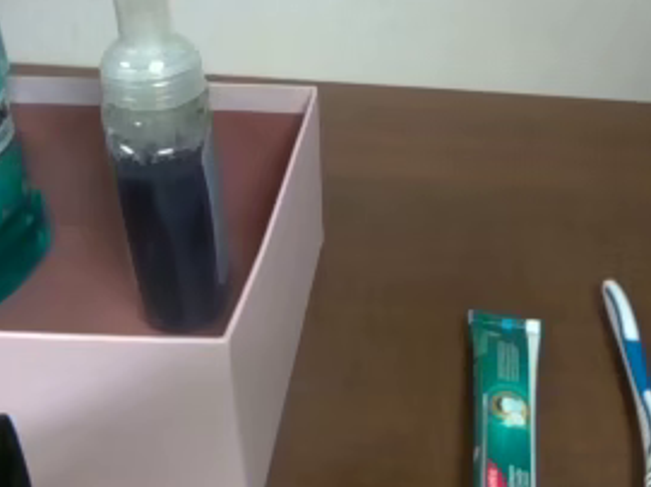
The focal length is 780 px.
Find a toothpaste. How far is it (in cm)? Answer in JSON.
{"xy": [505, 339], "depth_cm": 35.3}
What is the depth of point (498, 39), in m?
0.615
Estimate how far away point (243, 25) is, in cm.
63.5
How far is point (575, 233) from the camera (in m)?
0.453
